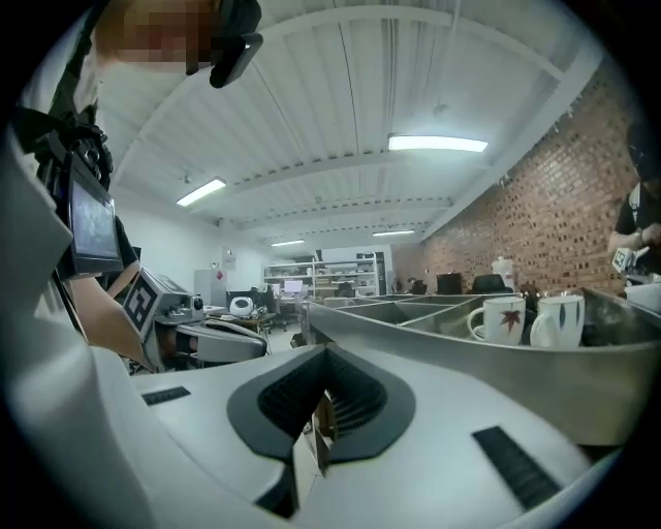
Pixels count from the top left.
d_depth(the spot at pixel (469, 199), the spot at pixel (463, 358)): 1.9 m
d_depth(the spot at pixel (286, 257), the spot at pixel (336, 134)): 2.6 m
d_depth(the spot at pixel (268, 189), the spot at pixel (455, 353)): 2.3 m
